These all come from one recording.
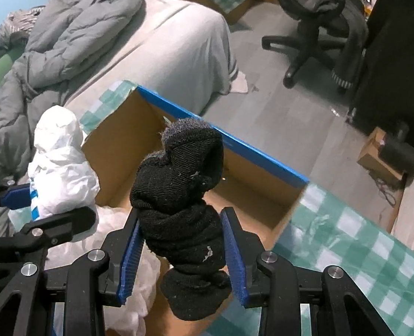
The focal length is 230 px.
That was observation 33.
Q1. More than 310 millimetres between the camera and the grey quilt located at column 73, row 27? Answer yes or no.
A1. yes

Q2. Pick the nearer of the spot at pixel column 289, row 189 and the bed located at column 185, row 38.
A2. The spot at pixel column 289, row 189 sits closer.

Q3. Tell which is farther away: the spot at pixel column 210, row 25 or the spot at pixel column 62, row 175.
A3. The farther one is the spot at pixel column 210, row 25.

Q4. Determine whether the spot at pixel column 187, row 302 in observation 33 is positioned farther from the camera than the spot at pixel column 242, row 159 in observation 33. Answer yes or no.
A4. no

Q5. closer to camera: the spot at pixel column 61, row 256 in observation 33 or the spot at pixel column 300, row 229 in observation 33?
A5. The spot at pixel column 61, row 256 in observation 33, it seems.

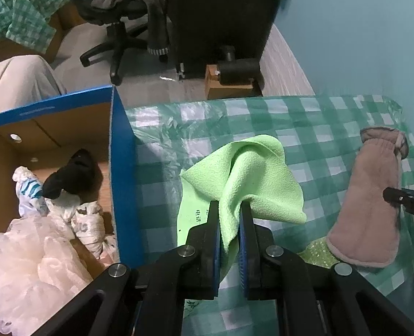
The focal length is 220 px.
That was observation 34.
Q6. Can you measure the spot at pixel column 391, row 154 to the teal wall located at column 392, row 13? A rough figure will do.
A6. About 399 millimetres.

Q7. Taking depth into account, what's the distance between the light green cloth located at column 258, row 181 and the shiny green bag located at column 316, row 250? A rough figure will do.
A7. About 200 millimetres apart.

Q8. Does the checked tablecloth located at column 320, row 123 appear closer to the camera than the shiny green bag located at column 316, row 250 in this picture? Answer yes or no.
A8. no

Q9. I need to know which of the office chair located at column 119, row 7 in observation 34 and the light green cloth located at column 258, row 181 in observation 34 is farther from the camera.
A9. I'd go with the office chair.

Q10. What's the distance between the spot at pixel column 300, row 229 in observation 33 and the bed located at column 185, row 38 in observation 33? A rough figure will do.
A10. Looks like 856 millimetres.

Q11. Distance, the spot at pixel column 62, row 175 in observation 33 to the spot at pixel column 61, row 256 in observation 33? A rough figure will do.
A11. I get 108 millimetres.

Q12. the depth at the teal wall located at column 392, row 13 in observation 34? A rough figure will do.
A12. Maybe 297 millimetres.

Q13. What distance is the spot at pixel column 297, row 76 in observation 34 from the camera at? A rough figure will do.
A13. Approximately 832 millimetres.

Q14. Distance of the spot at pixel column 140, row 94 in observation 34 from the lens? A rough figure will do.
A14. 1191 millimetres from the camera.

